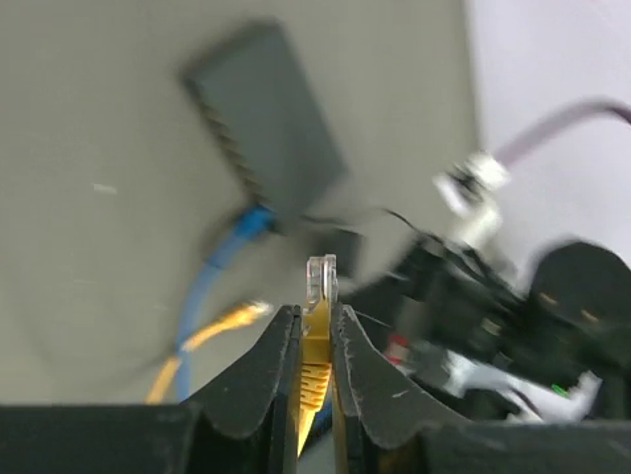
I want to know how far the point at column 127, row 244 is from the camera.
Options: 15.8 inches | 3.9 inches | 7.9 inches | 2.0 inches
15.8 inches

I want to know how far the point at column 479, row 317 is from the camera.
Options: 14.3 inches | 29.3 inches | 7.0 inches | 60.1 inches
14.3 inches

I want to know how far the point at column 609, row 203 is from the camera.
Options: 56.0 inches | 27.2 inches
27.2 inches

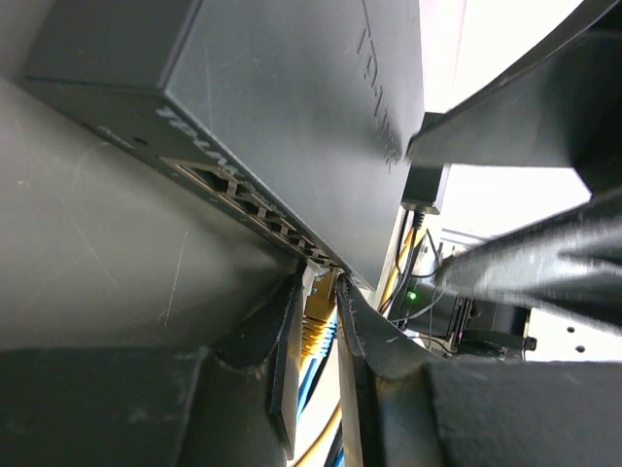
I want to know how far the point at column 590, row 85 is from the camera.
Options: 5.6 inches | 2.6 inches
5.6 inches

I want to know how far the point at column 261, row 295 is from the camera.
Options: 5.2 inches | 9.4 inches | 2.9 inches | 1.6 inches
5.2 inches

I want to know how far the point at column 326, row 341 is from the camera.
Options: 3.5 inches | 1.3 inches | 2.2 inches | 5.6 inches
5.6 inches

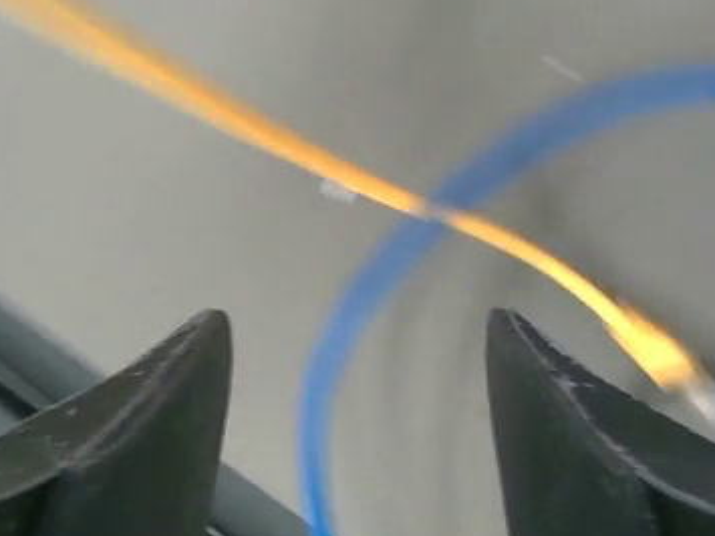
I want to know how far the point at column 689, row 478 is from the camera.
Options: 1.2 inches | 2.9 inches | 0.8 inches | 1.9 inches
2.9 inches

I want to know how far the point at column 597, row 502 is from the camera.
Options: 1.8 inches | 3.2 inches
3.2 inches

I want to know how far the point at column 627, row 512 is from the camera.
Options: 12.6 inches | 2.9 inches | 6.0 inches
2.9 inches

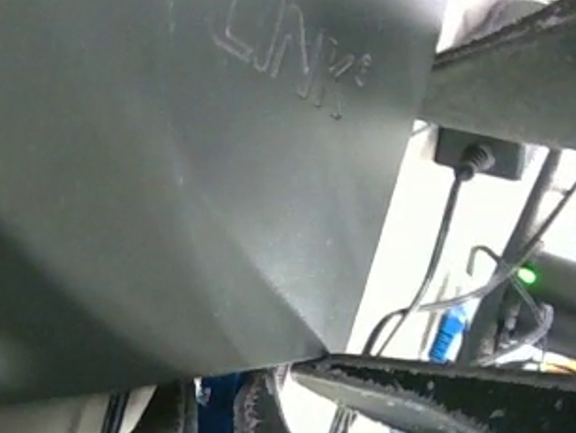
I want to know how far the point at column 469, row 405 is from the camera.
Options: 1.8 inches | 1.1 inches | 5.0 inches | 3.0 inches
5.0 inches

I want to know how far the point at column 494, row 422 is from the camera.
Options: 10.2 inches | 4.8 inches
4.8 inches

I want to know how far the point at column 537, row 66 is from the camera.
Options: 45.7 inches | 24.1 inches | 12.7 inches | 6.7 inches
6.7 inches

